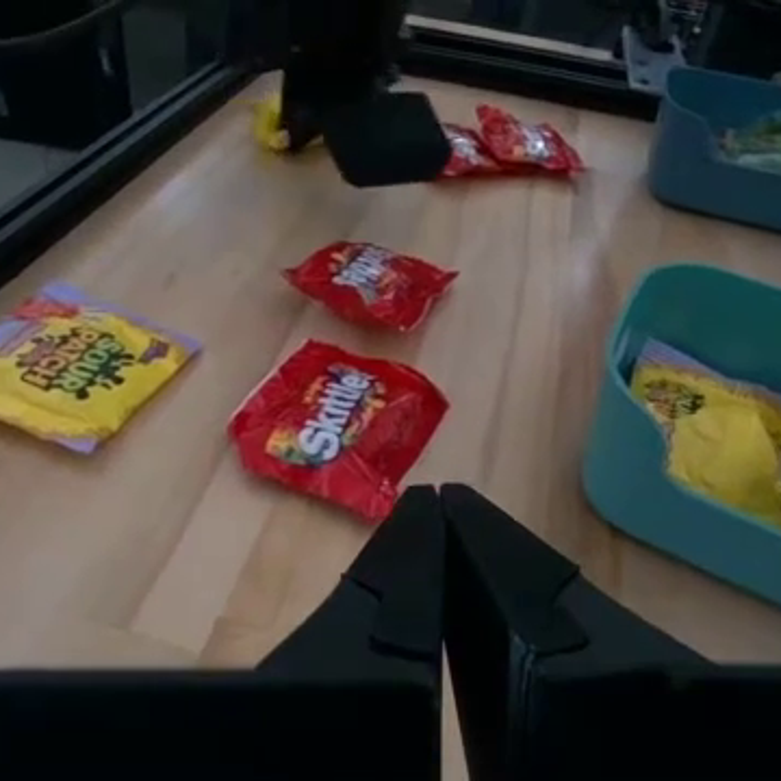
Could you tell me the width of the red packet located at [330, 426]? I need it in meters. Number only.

0.065

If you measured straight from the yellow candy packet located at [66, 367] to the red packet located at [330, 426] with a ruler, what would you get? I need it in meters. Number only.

0.103

